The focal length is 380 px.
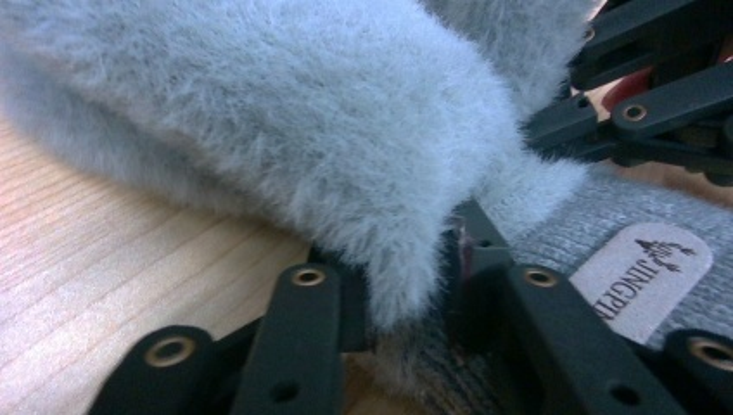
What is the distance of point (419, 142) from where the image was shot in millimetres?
81

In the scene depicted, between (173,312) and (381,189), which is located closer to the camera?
(381,189)

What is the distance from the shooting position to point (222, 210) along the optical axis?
0.372 feet

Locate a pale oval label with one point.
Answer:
[642,279]

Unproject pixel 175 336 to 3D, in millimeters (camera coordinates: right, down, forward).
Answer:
(-30, 20, 59)

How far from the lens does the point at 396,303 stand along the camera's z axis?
0.08 metres

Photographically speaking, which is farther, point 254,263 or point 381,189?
point 254,263

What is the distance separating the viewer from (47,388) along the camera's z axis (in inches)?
3.39

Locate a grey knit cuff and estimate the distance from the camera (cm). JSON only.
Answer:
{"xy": [554, 225], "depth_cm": 9.5}

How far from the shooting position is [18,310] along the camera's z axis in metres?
0.09

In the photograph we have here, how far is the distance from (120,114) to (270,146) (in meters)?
0.04

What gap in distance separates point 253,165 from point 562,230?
7.6cm

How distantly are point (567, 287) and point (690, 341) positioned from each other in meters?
0.02

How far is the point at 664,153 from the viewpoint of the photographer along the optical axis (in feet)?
0.33

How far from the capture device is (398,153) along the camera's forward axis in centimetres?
7.9

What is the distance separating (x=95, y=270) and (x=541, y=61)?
12.8 cm

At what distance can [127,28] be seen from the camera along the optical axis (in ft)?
0.24

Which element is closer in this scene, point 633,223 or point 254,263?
point 633,223

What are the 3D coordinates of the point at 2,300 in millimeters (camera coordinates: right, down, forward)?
(-89, 22, 91)
